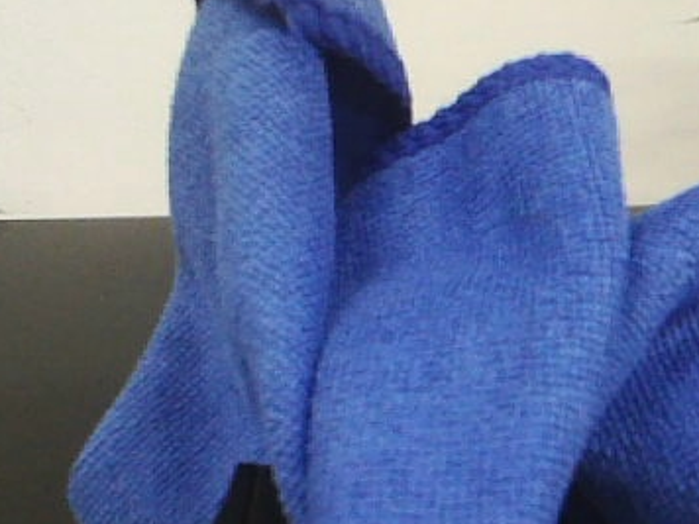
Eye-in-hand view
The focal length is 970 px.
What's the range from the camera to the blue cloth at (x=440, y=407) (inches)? roughly 3.9 in
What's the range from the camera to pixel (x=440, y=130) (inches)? roughly 4.8 in
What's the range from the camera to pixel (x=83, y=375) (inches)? roughly 26.3 in
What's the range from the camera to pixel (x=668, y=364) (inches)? roughly 4.5 in
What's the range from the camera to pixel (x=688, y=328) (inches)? roughly 4.4 in
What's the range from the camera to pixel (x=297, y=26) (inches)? roughly 4.6 in
